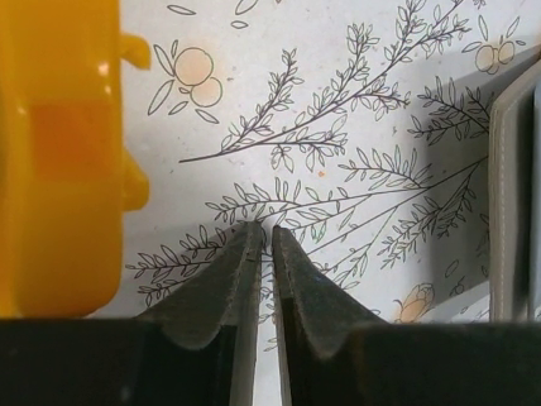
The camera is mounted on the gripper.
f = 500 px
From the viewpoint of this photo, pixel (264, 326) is 16.9 centimetres away.
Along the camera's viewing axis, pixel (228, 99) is 13.2 centimetres out.
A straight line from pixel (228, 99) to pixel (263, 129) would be 1.4 centimetres long.
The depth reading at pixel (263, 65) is 13.3 centimetres.
